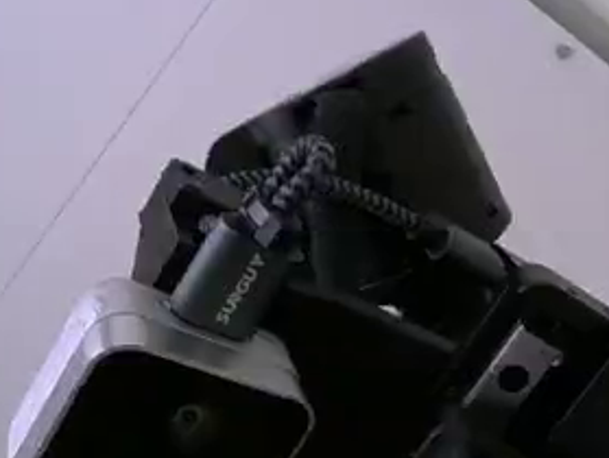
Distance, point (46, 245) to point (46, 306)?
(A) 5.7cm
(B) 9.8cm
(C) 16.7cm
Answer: (A) 5.7cm
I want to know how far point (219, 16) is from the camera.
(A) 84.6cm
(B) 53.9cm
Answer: (A) 84.6cm
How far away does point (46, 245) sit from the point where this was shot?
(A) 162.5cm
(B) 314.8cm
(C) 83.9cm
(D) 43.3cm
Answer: (C) 83.9cm
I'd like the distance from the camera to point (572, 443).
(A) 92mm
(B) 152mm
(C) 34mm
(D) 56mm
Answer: (B) 152mm
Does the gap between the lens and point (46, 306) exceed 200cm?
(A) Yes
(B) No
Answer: (B) No
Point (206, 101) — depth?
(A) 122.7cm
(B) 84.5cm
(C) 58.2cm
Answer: (B) 84.5cm
